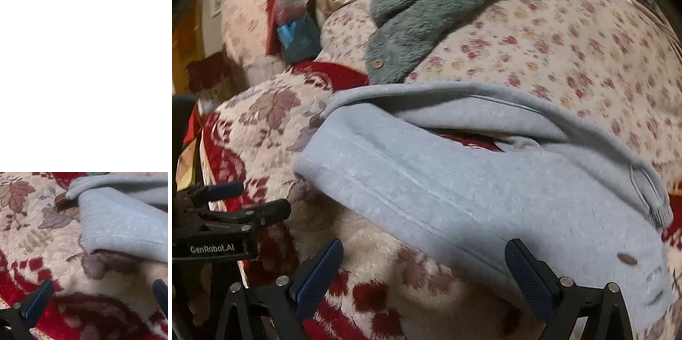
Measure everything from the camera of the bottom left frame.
The plush red-and-cream blanket at (x=15, y=224) lies at roughly 0.266 m from the camera.
In terms of distance to the camera, between the spot at (x=92, y=325) and the spot at (x=160, y=286) the larger belongs to the spot at (x=92, y=325).
The spot at (x=136, y=227) lies at roughly 0.141 m from the camera.
